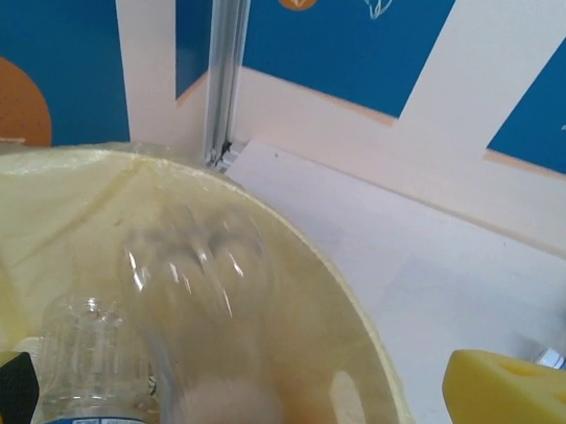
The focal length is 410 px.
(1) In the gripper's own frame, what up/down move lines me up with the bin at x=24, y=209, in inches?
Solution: Down: 1.0 inches.
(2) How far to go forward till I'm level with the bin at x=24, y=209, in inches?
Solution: 5.7 inches.
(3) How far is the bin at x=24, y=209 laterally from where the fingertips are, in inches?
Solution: Left: 4.8 inches.
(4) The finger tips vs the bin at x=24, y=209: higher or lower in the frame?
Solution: Lower.
